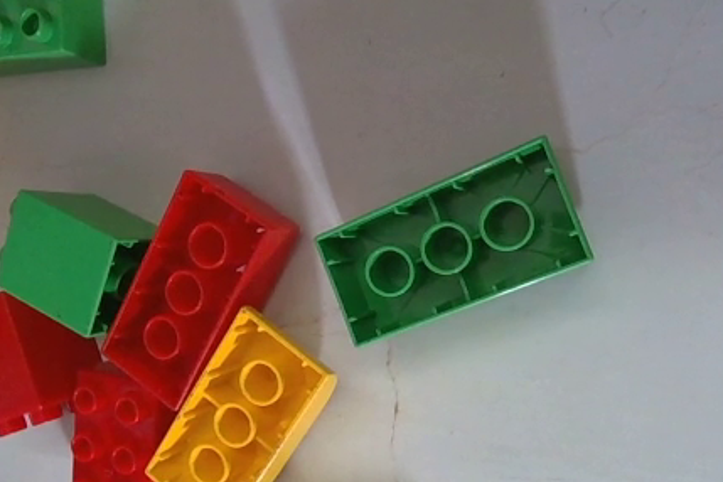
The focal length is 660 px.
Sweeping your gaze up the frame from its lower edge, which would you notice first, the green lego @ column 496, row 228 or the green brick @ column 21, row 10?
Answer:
the green lego
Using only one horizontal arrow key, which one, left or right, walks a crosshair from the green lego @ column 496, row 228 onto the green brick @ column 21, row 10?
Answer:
left
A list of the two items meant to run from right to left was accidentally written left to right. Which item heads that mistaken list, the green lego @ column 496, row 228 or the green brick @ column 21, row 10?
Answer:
the green brick
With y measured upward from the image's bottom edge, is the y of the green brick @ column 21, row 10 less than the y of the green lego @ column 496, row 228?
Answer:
no
